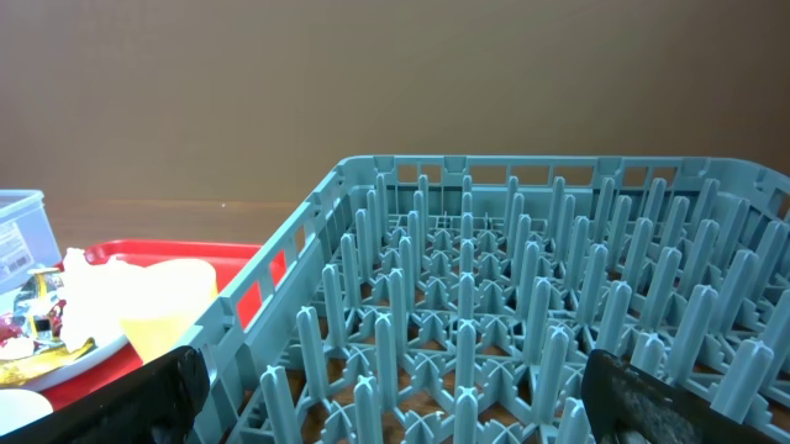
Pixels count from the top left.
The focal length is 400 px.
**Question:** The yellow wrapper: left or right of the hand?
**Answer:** left

